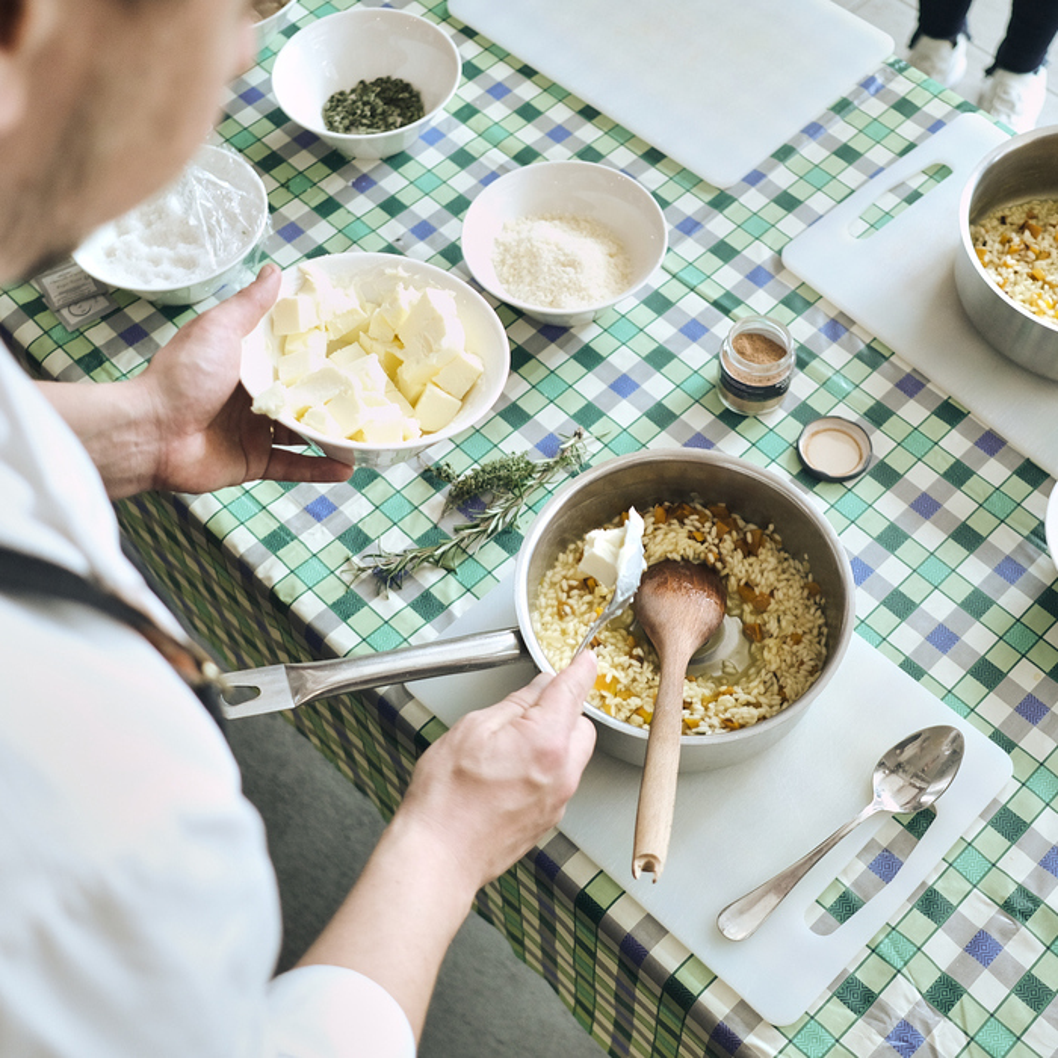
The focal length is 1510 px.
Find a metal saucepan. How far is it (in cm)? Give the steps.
Pixel: (553, 540)
Endpoints: (227, 708), (835, 535)
Size in the image = √((835 - 227)² + (708 - 535)²) = 632 px
Actual size ≈ 34.7 cm
Depth = focal length × actual size / size in the image = 1510 × 34.7 / 632 = 82.9 cm
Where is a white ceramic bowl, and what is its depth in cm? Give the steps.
Pixel: (366, 283)
Endpoints: (242, 349), (508, 352)
Size in the image = √((508 - 242)² + (352 - 349)²) = 266 px
Actual size ≈ 16.5 cm
Depth = focal length × actual size / size in the image = 1510 × 16.5 / 266 = 93.7 cm
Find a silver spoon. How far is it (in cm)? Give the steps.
Pixel: (892, 794)
Endpoints: (723, 933), (962, 733)
Size in the image = √((962 - 723)² + (933 - 733)²) = 312 px
Actual size ≈ 16.7 cm
Depth = focal length × actual size / size in the image = 1510 × 16.7 / 312 = 80.8 cm
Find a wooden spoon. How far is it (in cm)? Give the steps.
Pixel: (674, 640)
Endpoints: (647, 869), (686, 564)
Size in the image = √((686 - 647)² + (869 - 564)²) = 307 px
Actual size ≈ 16.6 cm
Depth = focal length × actual size / size in the image = 1510 × 16.6 / 307 = 81.6 cm
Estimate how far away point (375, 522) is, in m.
0.926
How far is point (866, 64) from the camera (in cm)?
114.5
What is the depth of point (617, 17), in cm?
119.9
